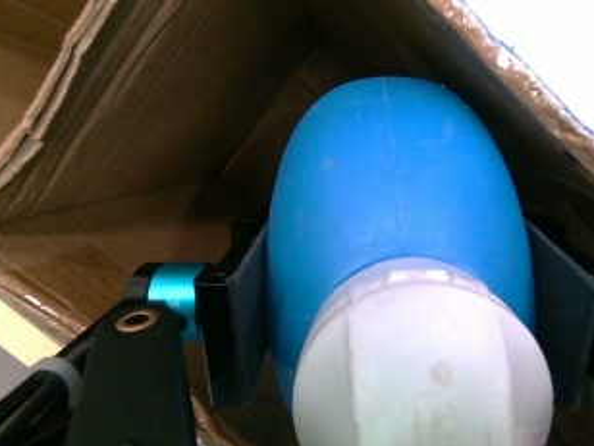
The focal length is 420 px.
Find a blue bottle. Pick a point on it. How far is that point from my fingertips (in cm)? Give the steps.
Where the fingertips would meet: at (392, 259), depth: about 11.4 cm
Blue bottle: at (411, 367), depth: about 5.6 cm
Ahead = object depth - fingertip depth = 5.6 - 11.4 = -5.8 cm
Right of the fingertips: about -0.2 cm
Down from the fingertips: about 1.1 cm
Straight-line distance = sqrt(ahead^2 + right^2 + down^2) = sqrt((-5.8)^2 + (-0.2)^2 + 1.1^2) = 5.9 cm
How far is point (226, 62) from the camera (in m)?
0.141
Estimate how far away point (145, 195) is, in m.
0.155
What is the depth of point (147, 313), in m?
0.070
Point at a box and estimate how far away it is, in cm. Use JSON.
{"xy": [128, 105], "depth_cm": 10.6}
